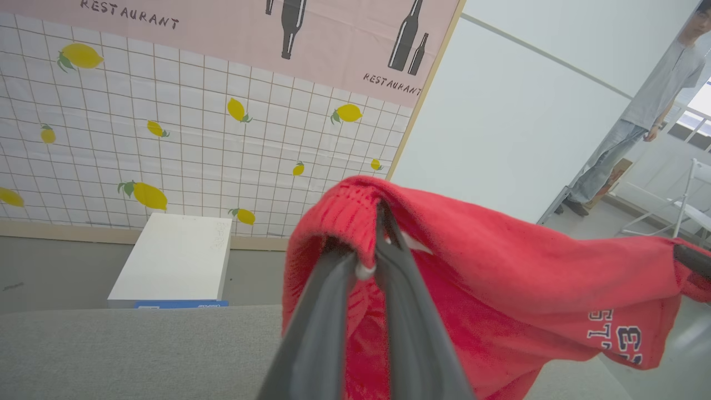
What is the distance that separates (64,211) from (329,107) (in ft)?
2.531

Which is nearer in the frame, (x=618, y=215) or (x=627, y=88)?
(x=627, y=88)

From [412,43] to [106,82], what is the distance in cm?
69.8

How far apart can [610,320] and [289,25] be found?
68.8 centimetres

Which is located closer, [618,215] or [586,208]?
[586,208]

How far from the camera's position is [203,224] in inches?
31.03

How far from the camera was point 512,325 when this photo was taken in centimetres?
16.4

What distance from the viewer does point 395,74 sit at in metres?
0.707

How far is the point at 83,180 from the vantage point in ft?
2.170

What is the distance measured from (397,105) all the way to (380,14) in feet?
0.746

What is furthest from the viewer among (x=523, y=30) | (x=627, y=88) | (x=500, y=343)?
(x=627, y=88)

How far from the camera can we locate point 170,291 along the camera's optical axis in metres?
0.600

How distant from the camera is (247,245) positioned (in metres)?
0.916

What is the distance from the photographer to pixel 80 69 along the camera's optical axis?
52.9 cm

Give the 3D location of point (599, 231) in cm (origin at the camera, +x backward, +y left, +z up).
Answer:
(-193.1, -180.2, -30.9)

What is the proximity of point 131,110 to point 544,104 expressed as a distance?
1378mm

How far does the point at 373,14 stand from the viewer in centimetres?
61.5

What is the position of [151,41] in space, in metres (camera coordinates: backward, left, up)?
(-0.537, 0.418, 0.304)

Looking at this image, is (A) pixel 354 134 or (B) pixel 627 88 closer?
(A) pixel 354 134

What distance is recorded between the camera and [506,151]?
1.178 m

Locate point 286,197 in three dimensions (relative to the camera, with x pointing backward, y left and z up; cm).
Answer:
(-84.0, 21.3, -2.3)

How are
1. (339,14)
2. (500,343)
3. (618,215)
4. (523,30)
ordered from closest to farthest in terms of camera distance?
(500,343) < (339,14) < (523,30) < (618,215)

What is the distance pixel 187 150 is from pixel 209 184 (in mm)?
113
